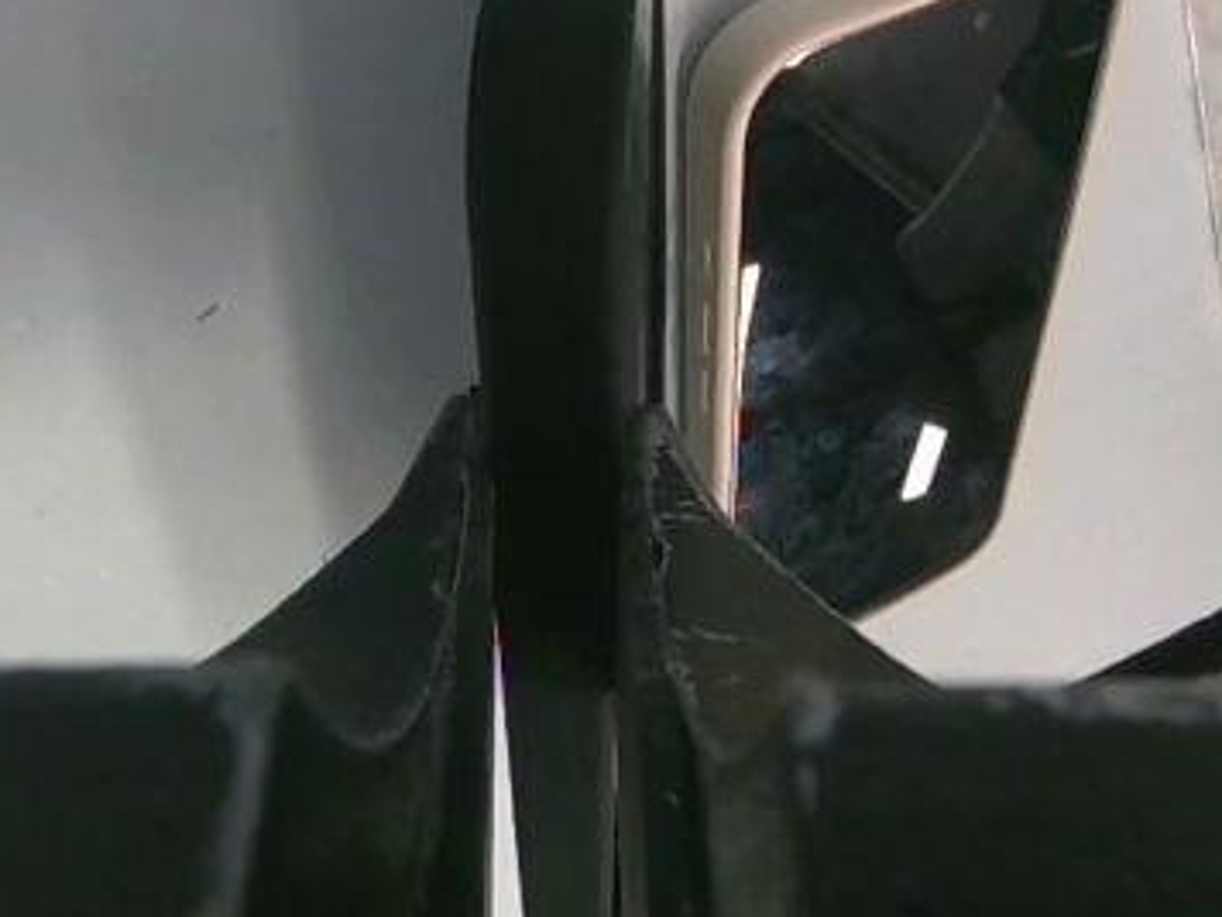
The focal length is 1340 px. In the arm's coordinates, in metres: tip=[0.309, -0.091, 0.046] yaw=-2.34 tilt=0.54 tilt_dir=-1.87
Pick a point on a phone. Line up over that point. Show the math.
Phone: at (890, 115)
Going straight down, the gripper lands at: (422, 249)
Error right in the picture: about 0.068 m
Error up in the picture: about 0.006 m
Picture right, in the arm's axes = (cos(yaw), sin(yaw)) = (cos(-2.34), sin(-2.34)) = (-0.696, -0.718)
Picture up, in the arm's axes = (-sin(yaw), cos(yaw)) = (0.718, -0.696)
Move = error right * picture right + error up * picture up = 0.068 * (-0.696, -0.718) + 0.006 * (0.718, -0.696) = (-0.043, -0.053) m
Target = tip + move = (0.309, -0.091) + (-0.043, -0.053) = (0.266, -0.144) m
Distance to move = sqrt((-0.043)^2 + (-0.053)^2) = 0.068 m
Lined up to begin with (within 0.02 m)? 0.068 >= 0.02, so no
